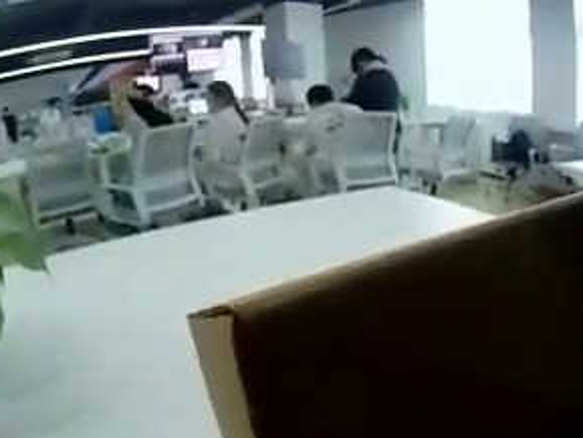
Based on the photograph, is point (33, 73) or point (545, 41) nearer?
point (545, 41)

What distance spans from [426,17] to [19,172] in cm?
539.6

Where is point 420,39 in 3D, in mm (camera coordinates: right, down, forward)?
(1861, -2622, 5590)

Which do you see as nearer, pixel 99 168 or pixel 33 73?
pixel 99 168

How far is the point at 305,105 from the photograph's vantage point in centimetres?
377.8

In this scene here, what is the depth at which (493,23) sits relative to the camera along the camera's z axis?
4.636 metres

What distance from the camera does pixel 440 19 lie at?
524.8 cm

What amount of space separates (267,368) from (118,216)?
2663 mm

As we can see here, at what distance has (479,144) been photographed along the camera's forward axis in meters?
4.002

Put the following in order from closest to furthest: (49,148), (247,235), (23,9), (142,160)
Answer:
1. (247,235)
2. (142,160)
3. (49,148)
4. (23,9)

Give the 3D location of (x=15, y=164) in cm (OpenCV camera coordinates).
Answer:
(-189.8, -45.7, 253.1)

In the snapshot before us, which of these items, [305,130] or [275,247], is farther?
[305,130]

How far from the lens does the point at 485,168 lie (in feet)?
13.974

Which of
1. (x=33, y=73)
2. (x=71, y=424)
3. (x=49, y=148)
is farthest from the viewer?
(x=33, y=73)

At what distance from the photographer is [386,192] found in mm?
1223

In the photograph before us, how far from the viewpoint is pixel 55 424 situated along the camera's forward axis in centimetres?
35.4

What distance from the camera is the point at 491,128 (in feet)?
14.540

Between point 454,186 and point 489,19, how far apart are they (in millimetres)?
2564

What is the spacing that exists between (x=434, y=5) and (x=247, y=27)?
117.58 inches

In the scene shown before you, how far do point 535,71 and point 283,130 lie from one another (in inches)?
131.63

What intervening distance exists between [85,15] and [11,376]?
6343mm

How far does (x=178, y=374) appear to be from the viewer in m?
0.448

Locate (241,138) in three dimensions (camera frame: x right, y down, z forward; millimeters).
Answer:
(-344, -573, 2966)
